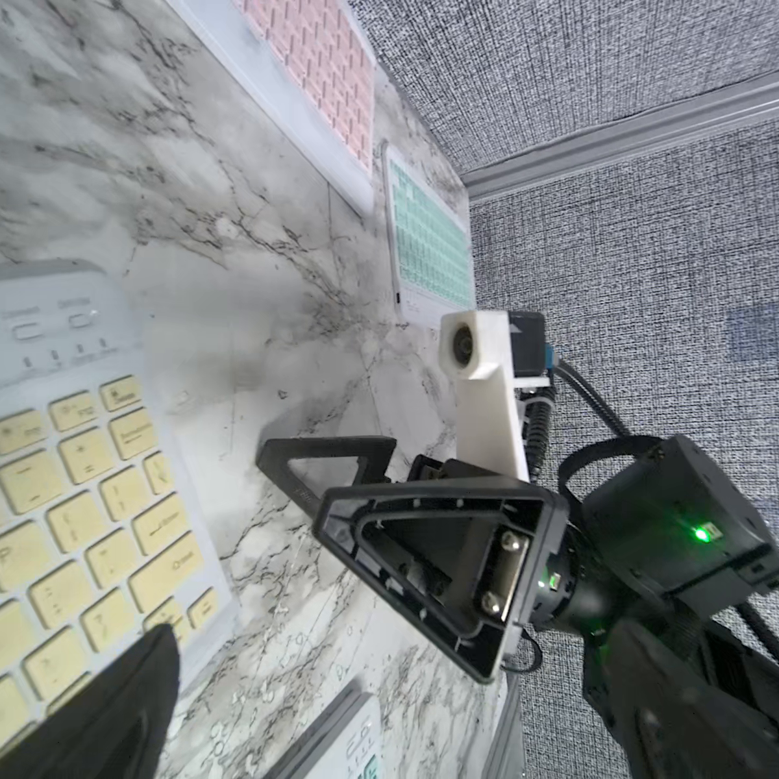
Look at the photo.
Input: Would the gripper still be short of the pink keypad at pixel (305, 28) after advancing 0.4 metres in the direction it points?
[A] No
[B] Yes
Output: A
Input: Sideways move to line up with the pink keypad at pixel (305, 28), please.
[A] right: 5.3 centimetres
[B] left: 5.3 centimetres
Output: B
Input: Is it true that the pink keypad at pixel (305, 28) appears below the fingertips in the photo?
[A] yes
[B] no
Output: B
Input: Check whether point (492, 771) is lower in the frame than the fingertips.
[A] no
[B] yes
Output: B
